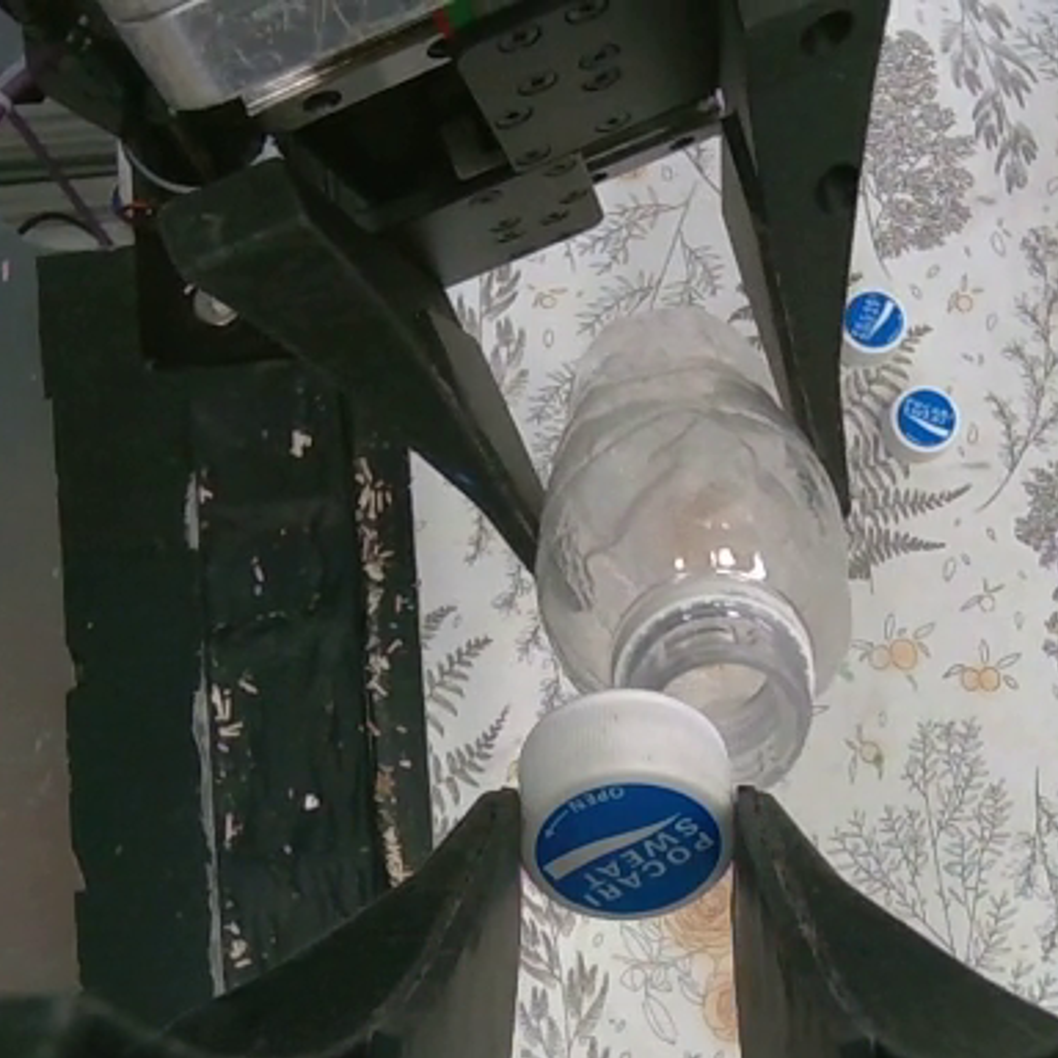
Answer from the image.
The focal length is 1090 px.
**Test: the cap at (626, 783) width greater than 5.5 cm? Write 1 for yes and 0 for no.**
0

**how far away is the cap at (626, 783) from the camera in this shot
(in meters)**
0.135 m or so.

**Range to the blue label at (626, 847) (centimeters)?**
Estimated at 14.1 cm.

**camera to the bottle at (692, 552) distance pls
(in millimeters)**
Estimated at 176 mm.

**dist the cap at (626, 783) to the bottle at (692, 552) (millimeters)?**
Around 53 mm.

